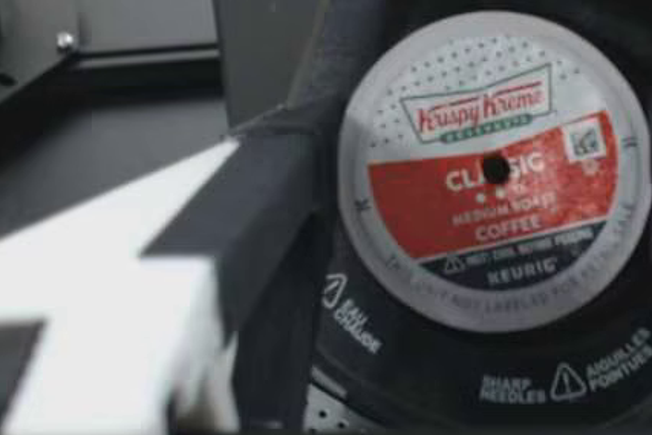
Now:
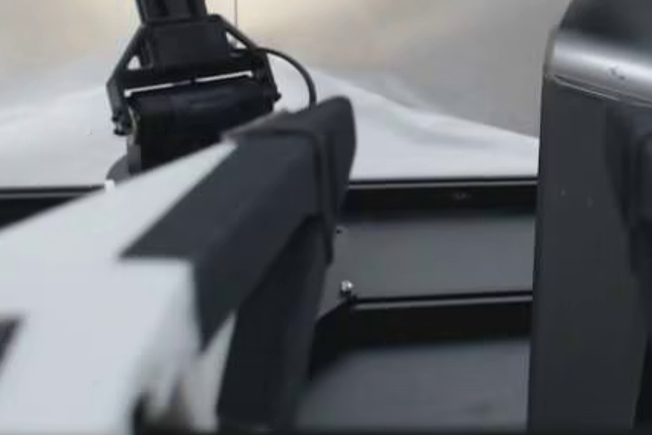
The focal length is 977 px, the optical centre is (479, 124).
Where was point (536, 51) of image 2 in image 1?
out of view
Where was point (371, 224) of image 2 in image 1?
out of view
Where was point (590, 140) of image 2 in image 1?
out of view
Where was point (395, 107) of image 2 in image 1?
out of view
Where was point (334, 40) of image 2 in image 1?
out of view
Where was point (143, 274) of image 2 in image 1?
on the gripper
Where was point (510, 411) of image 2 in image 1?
hidden
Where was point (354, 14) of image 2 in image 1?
out of view
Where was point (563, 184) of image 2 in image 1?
out of view
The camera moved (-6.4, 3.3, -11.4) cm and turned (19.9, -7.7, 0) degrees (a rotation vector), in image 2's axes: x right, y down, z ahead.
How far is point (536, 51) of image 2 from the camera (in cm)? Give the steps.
Match in image 1: out of view, so can't triangulate
Estimated depth ≈ 95.6 cm
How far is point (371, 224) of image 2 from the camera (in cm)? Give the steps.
Match in image 1: out of view, so can't triangulate
Estimated depth ≈ 77.4 cm
